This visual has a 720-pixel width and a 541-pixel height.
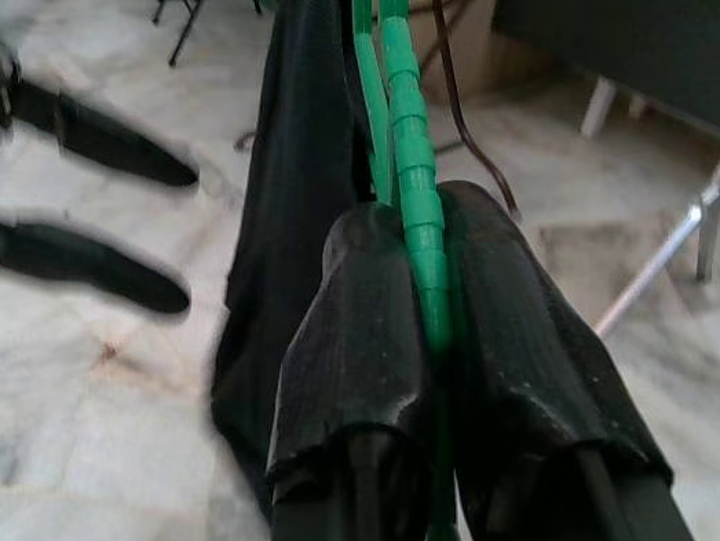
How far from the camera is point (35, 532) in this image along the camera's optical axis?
75.8cm

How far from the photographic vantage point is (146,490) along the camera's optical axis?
2.653 ft

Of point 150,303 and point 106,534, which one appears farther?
point 106,534

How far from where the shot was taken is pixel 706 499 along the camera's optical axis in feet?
2.781

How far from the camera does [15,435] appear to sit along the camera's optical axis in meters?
0.853

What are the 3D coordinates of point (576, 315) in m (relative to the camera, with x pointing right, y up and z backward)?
(0.025, -0.005, -0.066)

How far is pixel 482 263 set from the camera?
6.7cm

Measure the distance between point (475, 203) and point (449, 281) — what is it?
16mm

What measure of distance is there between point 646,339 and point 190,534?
0.871m

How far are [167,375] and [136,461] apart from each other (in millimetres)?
159

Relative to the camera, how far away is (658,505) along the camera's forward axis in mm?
66

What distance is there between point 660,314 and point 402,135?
119.4cm

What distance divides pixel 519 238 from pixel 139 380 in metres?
0.971

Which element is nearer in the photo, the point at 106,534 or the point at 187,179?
the point at 187,179

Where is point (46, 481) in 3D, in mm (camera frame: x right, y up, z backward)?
(-467, -314, -808)

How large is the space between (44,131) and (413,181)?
18.1 centimetres

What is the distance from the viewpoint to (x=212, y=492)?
0.815 metres

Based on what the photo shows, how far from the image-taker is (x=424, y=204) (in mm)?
77

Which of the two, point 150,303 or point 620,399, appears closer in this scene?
point 620,399

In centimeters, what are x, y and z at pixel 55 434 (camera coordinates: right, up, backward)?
(-48.2, -26.0, -86.0)

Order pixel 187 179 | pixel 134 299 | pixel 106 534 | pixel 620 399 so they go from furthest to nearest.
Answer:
pixel 106 534, pixel 187 179, pixel 134 299, pixel 620 399

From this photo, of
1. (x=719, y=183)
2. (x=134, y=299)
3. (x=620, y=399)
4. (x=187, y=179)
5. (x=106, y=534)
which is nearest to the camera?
(x=620, y=399)

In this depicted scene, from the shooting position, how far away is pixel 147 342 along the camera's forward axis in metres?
0.995
